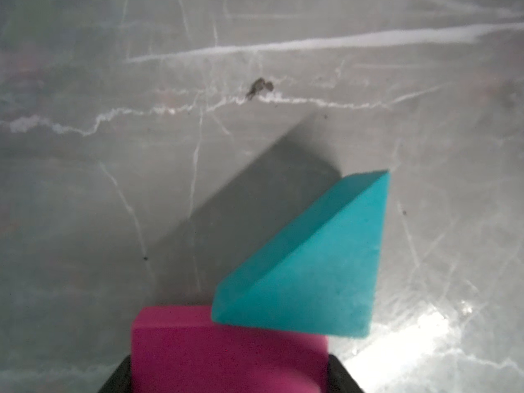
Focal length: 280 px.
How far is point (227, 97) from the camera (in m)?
0.097
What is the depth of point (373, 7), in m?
0.094
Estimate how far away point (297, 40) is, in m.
0.095
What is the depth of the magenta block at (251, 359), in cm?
8.4
